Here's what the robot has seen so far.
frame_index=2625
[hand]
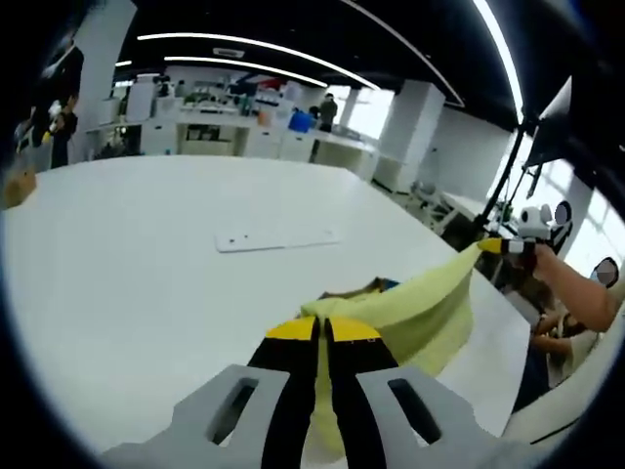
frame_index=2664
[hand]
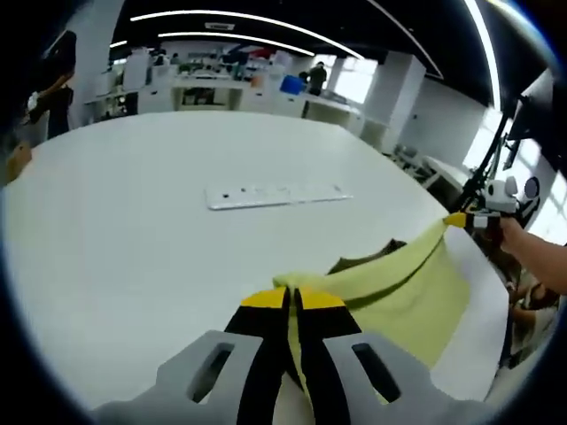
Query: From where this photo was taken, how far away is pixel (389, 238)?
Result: Around 0.31m.
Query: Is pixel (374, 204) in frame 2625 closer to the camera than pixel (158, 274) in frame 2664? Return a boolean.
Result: False
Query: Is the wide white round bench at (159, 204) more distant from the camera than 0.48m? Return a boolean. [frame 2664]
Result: False
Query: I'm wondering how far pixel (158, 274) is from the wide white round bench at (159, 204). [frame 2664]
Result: Around 0.12m.
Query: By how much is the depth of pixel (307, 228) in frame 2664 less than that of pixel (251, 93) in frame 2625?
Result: 4.43m.
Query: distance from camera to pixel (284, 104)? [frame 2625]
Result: Around 1.95m.
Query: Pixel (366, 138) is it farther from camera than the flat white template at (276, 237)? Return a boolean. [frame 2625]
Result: True
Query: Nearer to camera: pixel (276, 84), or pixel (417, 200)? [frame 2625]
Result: Pixel (417, 200).
